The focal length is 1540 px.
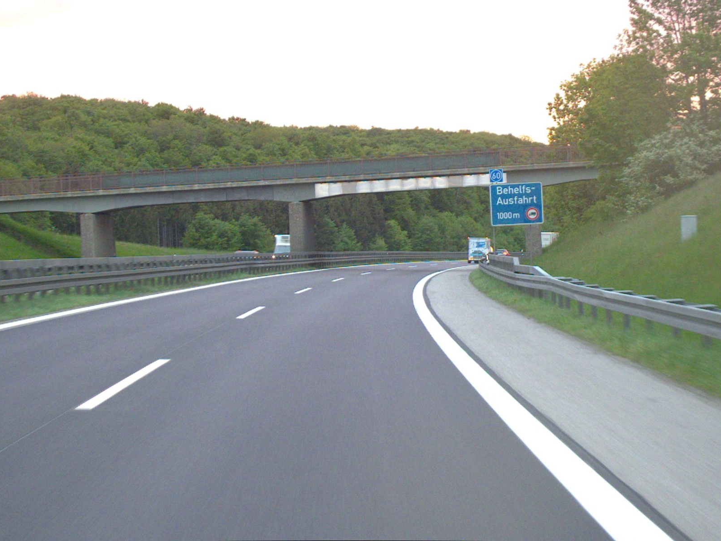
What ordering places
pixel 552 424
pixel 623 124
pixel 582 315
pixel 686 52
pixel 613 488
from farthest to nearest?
pixel 623 124 > pixel 686 52 > pixel 582 315 > pixel 552 424 > pixel 613 488

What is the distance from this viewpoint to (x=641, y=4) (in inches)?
2889

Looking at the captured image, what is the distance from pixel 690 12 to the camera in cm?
7157

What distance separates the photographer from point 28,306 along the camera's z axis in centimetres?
3264

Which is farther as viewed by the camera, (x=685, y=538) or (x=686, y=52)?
(x=686, y=52)

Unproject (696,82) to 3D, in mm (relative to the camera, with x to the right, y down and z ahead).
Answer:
(15466, -8588, 71272)

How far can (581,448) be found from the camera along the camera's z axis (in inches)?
463

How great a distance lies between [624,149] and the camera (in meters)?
78.0

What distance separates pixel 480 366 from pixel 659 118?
55784mm

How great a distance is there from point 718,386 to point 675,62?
2282 inches

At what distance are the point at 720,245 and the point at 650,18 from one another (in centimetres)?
3457

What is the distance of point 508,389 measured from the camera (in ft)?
53.7

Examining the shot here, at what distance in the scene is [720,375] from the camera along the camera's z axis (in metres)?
16.4

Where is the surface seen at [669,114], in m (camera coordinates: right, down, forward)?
(15.44, -7.76, 77.28)

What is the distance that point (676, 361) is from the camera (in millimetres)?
18427

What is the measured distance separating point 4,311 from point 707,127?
46336 mm

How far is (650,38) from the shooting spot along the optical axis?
7092 centimetres

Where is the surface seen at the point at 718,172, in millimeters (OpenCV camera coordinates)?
(15632, -4247, 67647)

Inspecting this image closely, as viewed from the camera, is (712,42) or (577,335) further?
(712,42)

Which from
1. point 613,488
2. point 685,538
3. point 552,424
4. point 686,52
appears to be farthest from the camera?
point 686,52

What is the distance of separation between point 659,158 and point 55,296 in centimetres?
4010

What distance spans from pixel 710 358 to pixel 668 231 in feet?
112

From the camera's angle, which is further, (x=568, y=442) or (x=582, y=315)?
(x=582, y=315)
